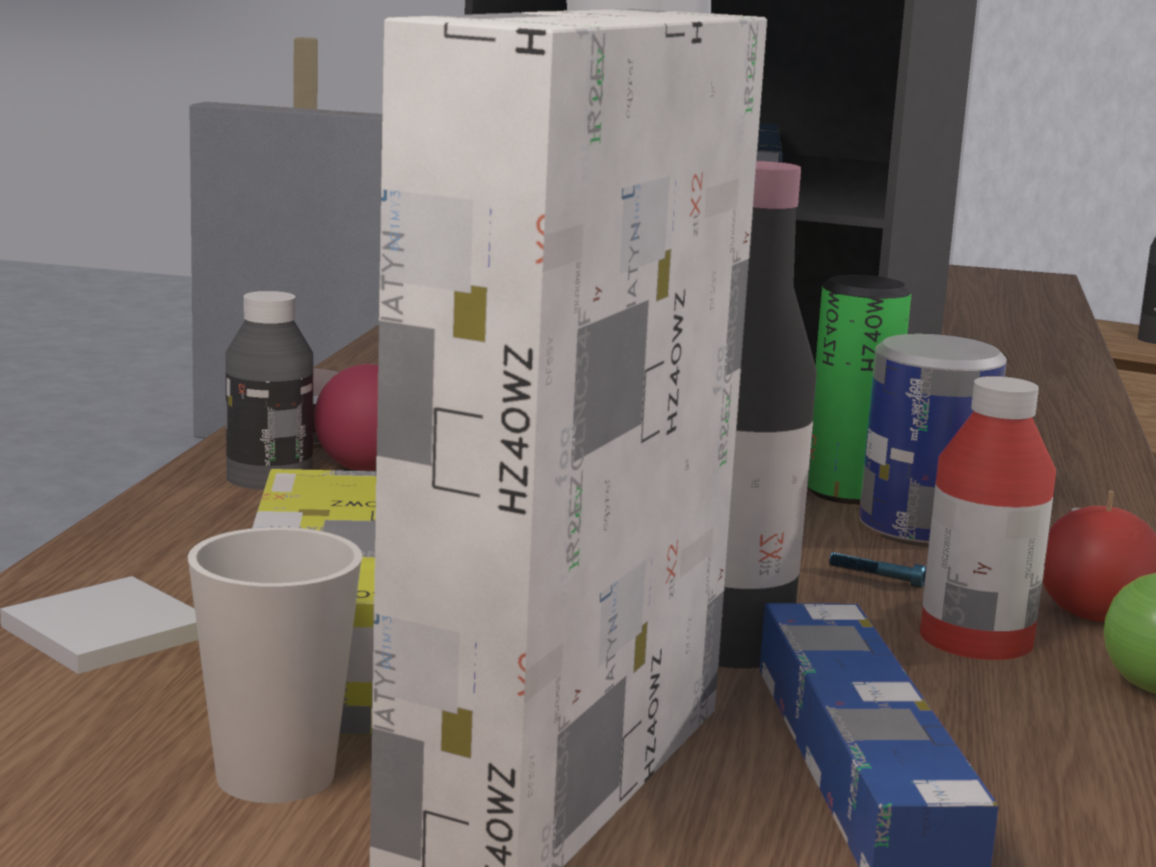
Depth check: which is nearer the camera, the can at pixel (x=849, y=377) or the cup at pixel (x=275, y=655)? the cup
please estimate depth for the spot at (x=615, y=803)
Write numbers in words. sixty-eight centimetres
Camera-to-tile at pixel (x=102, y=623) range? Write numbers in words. eighty-one centimetres
